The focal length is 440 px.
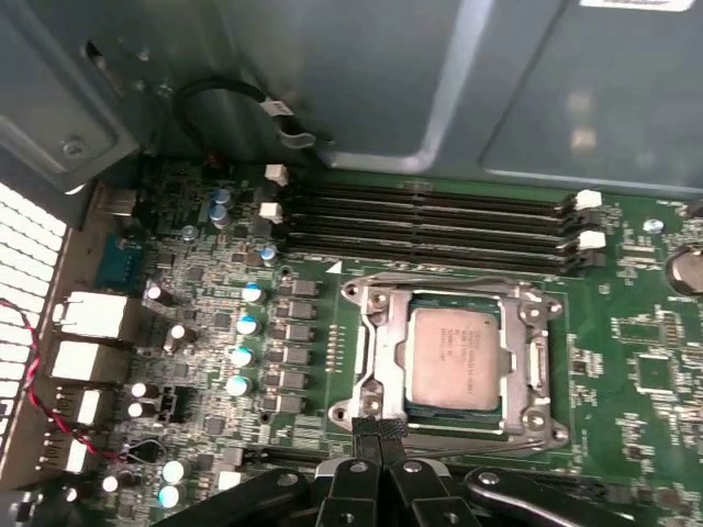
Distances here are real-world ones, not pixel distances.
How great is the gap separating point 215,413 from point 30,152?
12.1 centimetres

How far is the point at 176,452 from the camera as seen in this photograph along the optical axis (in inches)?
7.23

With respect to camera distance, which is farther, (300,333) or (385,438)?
(300,333)

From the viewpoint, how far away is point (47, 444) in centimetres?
17.0

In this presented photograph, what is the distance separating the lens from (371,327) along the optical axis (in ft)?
0.638

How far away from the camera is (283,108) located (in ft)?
0.600

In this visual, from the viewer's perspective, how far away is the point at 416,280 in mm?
201

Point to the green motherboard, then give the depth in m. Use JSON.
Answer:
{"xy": [637, 331], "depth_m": 0.199}

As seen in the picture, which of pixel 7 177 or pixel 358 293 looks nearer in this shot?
pixel 7 177

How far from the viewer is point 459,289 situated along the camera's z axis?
0.202 metres

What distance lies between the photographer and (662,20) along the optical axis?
0.420 ft

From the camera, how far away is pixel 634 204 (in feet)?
0.716

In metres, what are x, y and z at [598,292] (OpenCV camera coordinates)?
(0.117, 0.011, 0.204)

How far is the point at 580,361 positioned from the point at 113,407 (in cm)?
20.7

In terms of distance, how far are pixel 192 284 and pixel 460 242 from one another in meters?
0.130

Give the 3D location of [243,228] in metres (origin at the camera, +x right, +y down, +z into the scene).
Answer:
(-0.053, -0.020, 0.212)

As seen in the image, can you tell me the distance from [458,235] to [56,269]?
0.174 meters

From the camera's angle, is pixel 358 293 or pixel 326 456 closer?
pixel 326 456

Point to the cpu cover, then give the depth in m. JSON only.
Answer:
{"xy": [526, 356], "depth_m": 0.189}
